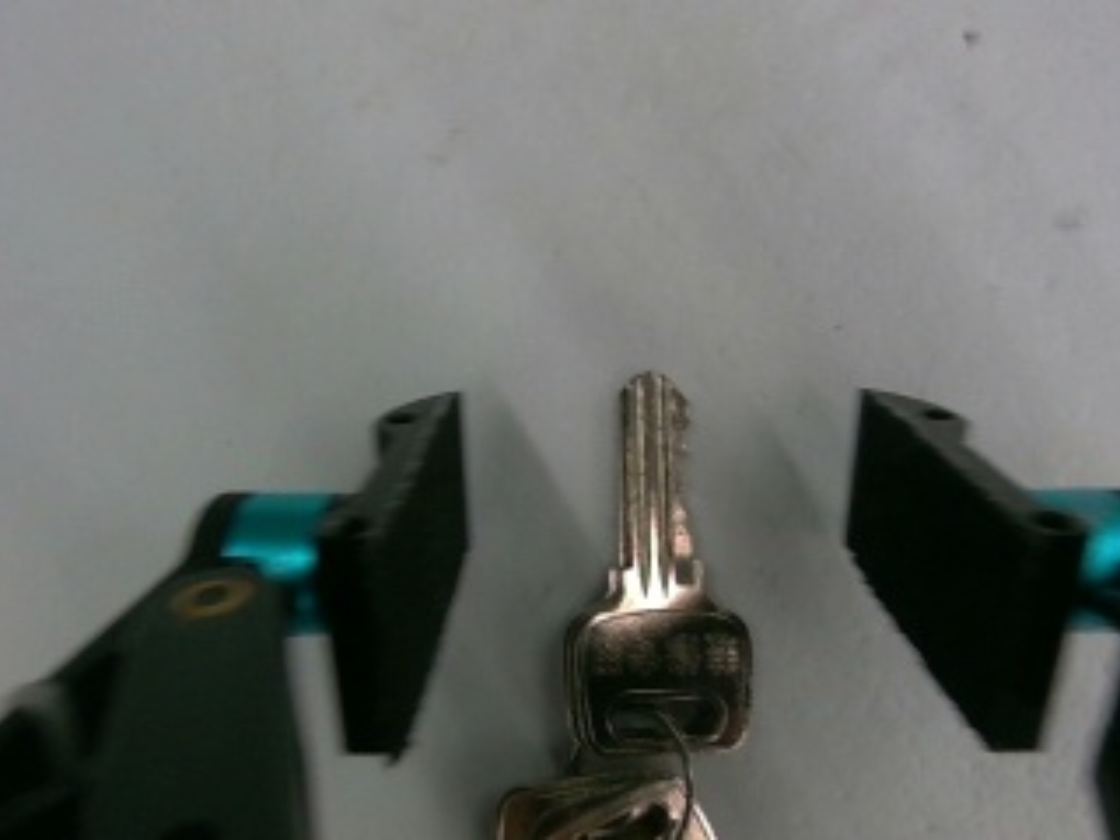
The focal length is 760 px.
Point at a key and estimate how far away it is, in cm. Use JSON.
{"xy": [656, 642], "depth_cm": 10.7}
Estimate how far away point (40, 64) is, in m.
0.12
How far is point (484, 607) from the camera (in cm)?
11.2
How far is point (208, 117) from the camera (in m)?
0.12
